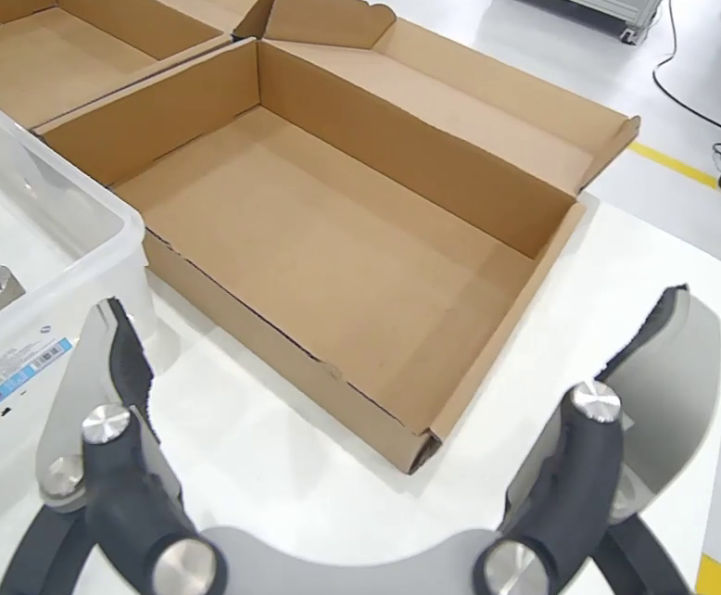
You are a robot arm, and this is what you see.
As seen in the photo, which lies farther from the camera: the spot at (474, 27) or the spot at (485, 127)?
the spot at (474, 27)

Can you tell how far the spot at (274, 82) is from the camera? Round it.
16 inches

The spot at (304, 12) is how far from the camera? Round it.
16 inches

